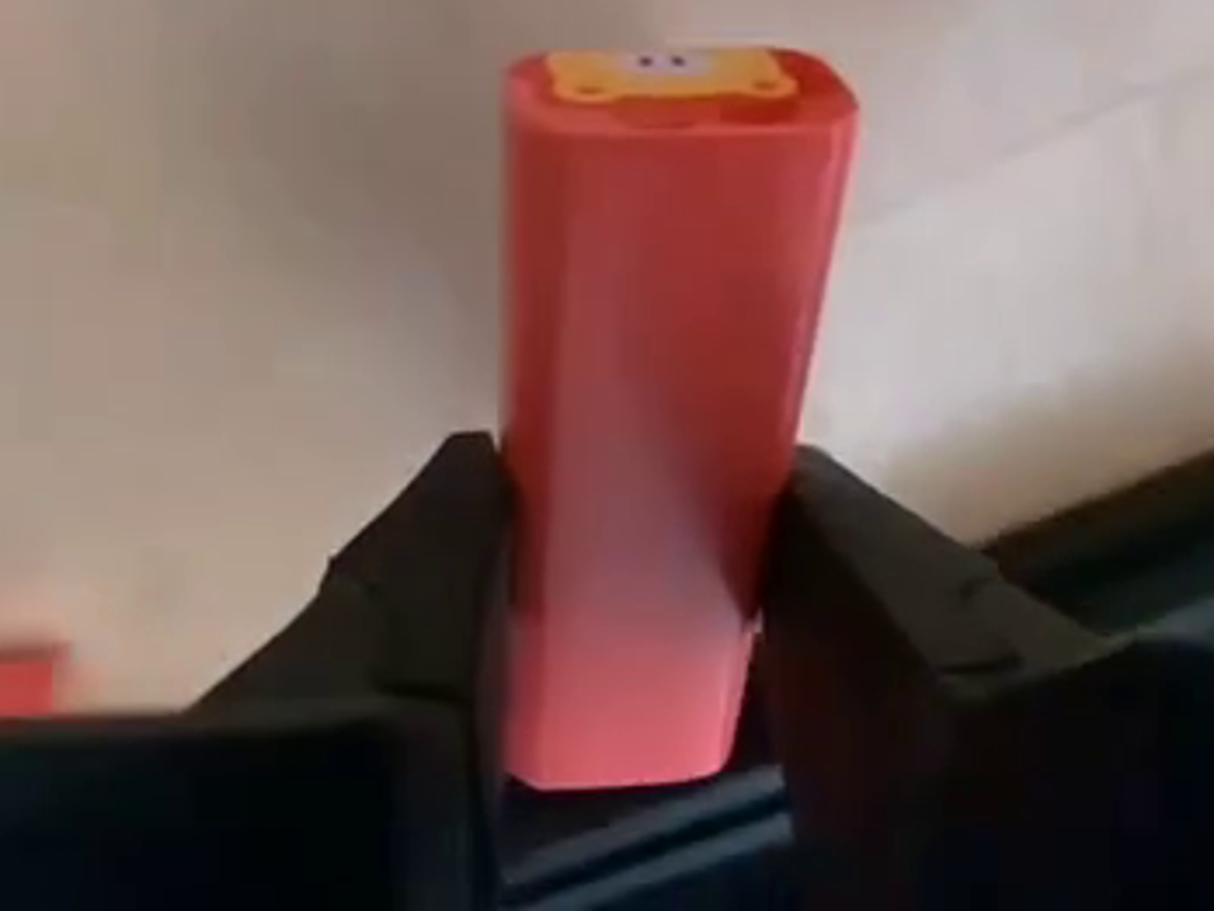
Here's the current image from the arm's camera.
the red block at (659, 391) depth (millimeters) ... 82
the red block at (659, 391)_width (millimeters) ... 22
